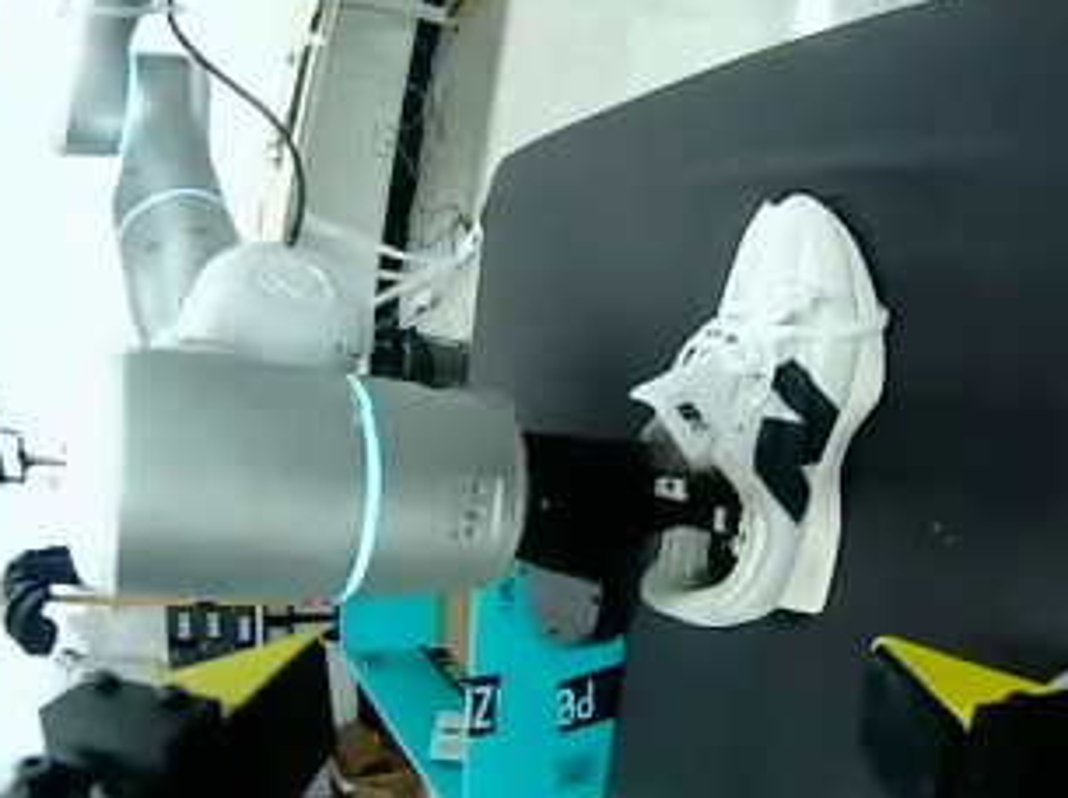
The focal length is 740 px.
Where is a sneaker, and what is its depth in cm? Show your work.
Position in the image: (761, 400)
Opposite edges: (697, 620), (807, 197)
Apparent size = √((807 − 697)² + (620 − 197)²) = 437 px
Real size ≈ 28.1 cm
Depth = focal length × real size / apparent size = 740 × 28.1 / 437 = 47.6 cm
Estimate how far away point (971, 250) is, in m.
0.398
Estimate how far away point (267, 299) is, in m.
0.330
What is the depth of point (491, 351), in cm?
92.1
